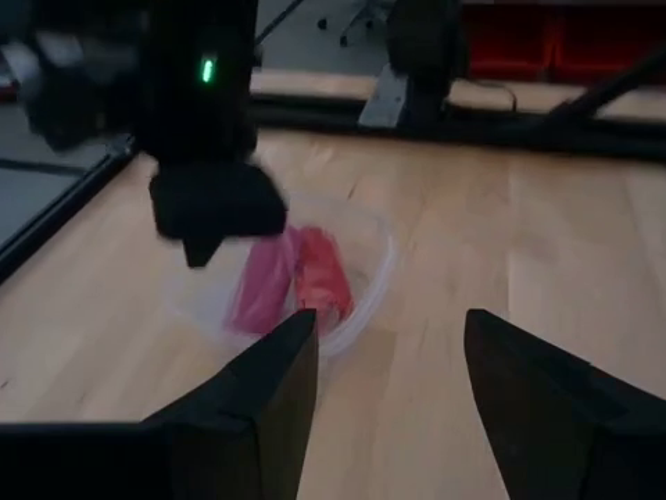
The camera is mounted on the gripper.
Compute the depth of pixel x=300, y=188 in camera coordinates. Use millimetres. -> 524
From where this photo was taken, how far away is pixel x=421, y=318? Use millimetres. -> 376
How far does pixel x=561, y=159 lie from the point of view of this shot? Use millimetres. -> 527
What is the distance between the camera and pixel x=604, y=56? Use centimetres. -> 161.3
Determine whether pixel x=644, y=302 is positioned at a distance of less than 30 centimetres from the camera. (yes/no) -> no
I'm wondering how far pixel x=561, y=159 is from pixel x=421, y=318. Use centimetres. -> 30.1
